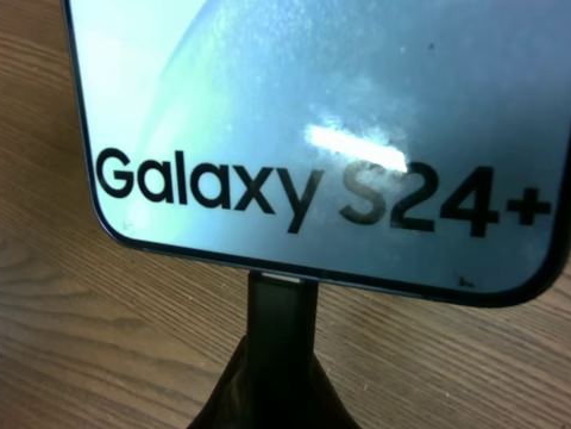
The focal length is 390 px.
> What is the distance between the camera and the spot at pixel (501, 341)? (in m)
0.204
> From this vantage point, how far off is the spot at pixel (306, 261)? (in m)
0.059
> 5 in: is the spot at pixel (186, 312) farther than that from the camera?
Yes.
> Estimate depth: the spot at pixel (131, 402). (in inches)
9.7
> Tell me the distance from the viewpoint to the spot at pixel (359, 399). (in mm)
214
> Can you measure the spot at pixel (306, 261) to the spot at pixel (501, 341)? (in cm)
19.2
